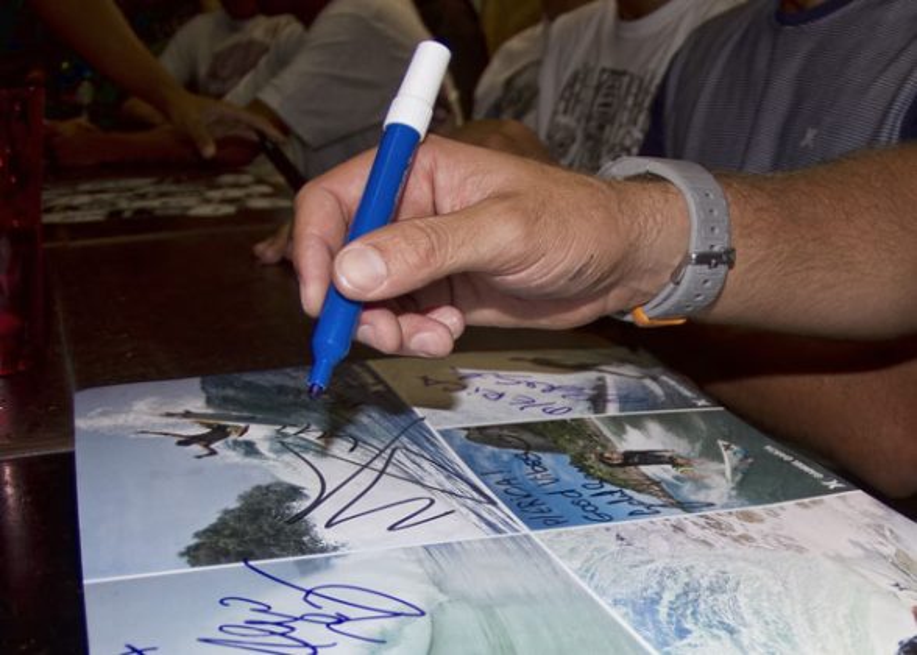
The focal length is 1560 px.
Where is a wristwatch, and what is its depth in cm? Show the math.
Location: (701, 247)
Opposite edges: (679, 161), (691, 314)
Size in pixels = sqrt((691 - 679)^2 + (314 - 161)^2) = 153 px
True size: about 6.2 cm
Distance from the camera = focal length * true size / size in pixels = 1560 * 6.2 / 153 = 63.2 cm
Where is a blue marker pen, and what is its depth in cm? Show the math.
Location: (381, 200)
Opposite edges: (309, 393), (434, 41)
Size in pixels = sqrt((434 - 309)^2 + (393 - 41)^2) = 374 px
True size: about 13.6 cm
Distance from the camera = focal length * true size / size in pixels = 1560 * 13.6 / 374 = 56.7 cm
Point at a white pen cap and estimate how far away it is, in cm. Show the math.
Location: (420, 88)
Opposite edges: (406, 123), (439, 42)
Size in pixels = sqrt((439 - 406)^2 + (123 - 42)^2) = 87 px
True size: about 3.2 cm
Distance from the camera = focal length * true size / size in pixels = 1560 * 3.2 / 87 = 57.4 cm
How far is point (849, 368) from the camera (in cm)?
82.0
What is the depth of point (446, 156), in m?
0.626
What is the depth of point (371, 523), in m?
0.548
